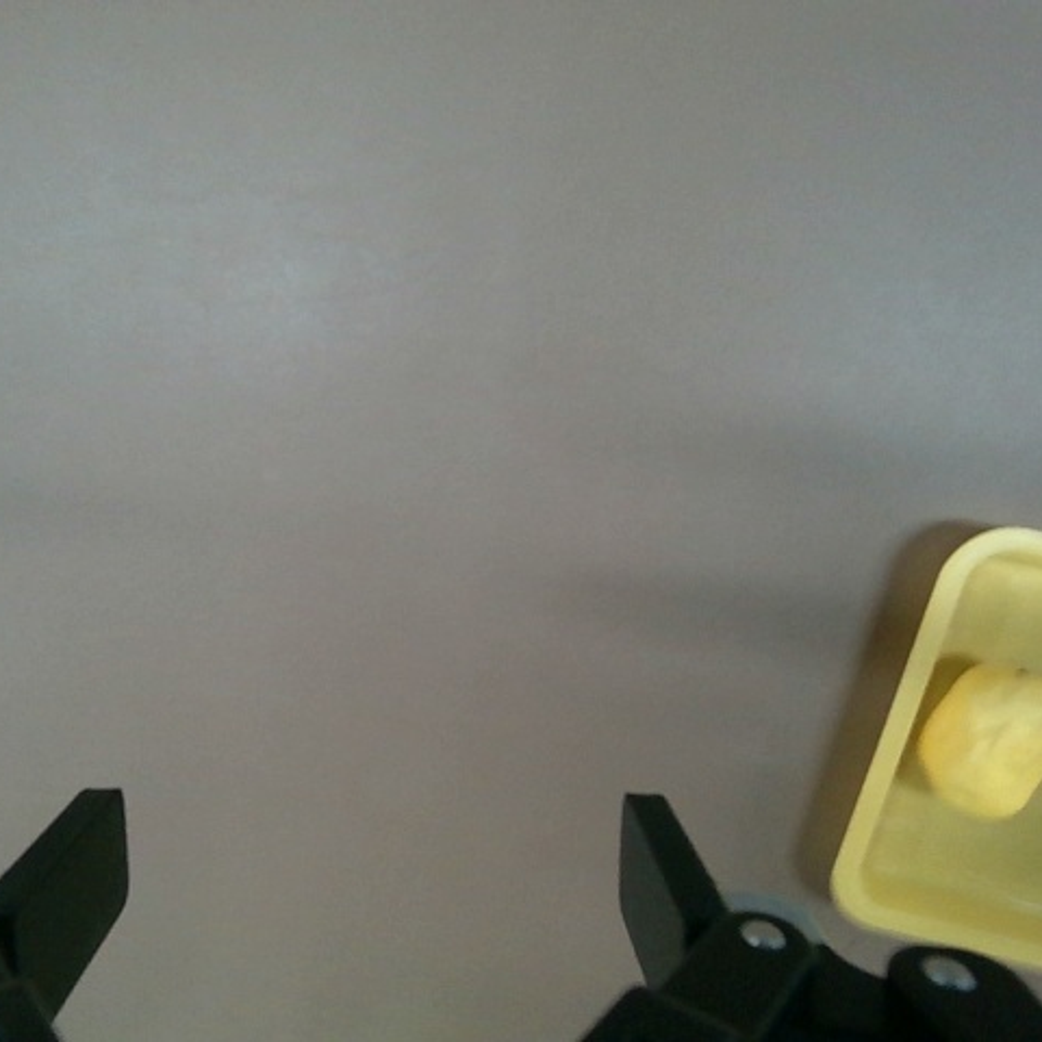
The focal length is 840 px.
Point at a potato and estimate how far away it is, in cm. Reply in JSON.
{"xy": [993, 739], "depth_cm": 46.3}
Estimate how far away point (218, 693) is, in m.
0.567
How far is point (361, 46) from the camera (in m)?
0.478
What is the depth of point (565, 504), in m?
0.513
